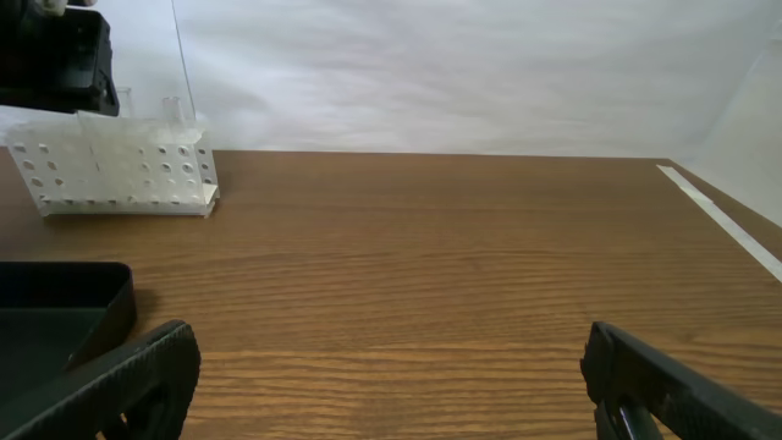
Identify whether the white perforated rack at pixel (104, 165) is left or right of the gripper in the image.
Left

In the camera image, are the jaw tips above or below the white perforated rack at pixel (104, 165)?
Below

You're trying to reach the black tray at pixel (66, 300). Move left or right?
Left

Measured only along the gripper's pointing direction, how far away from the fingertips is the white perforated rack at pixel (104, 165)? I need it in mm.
Approx. 288 mm

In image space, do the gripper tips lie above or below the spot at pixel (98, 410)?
Above

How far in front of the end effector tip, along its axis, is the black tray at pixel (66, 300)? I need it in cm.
Approx. 14.1 cm

